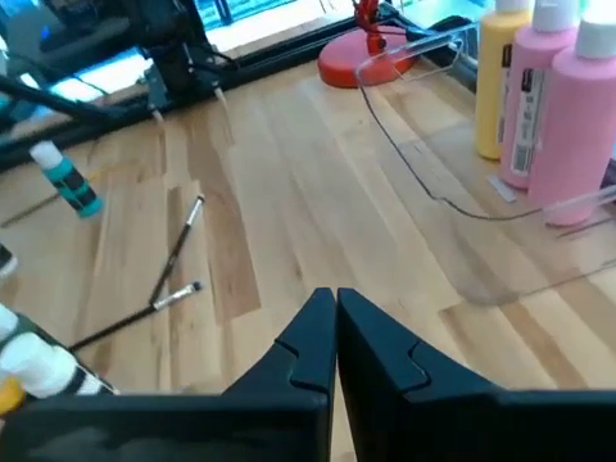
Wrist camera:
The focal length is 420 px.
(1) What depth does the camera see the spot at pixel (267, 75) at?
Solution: 69.8 centimetres or so.
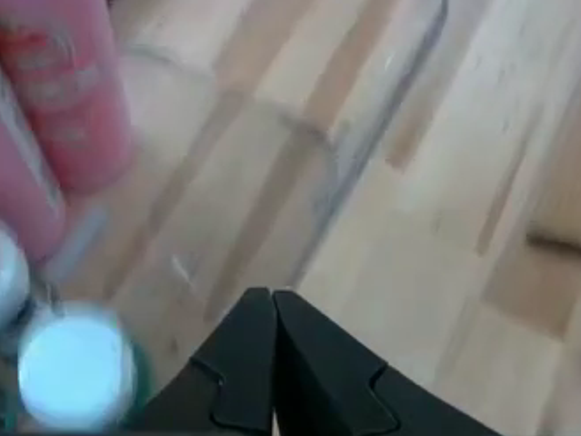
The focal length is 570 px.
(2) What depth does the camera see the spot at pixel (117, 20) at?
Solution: 31.0 centimetres or so.
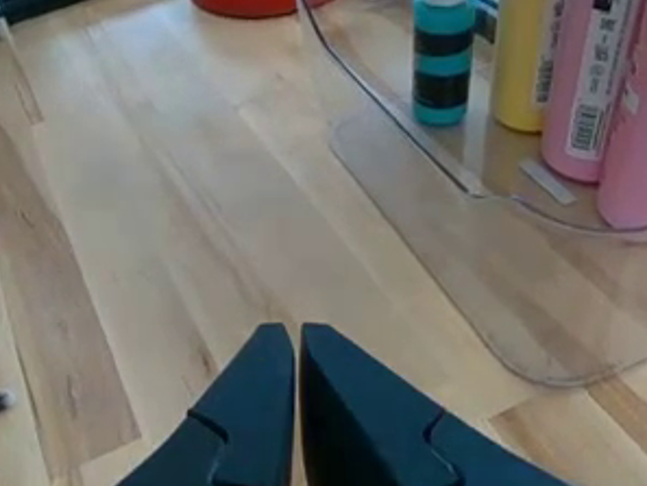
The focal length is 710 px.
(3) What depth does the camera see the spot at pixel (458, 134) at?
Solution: 44.2 centimetres or so.
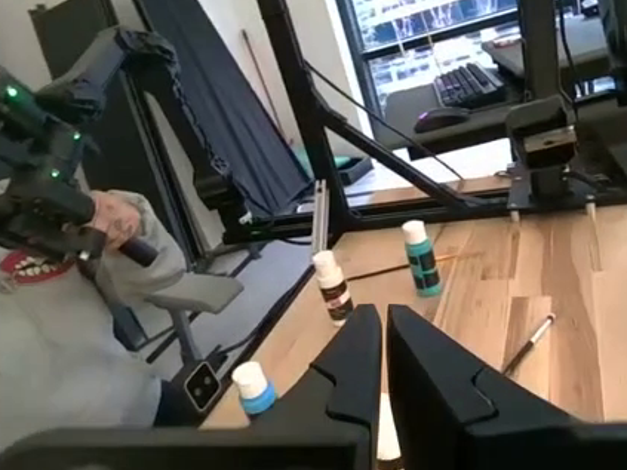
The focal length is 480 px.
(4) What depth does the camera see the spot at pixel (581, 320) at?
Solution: 49.0 centimetres or so.
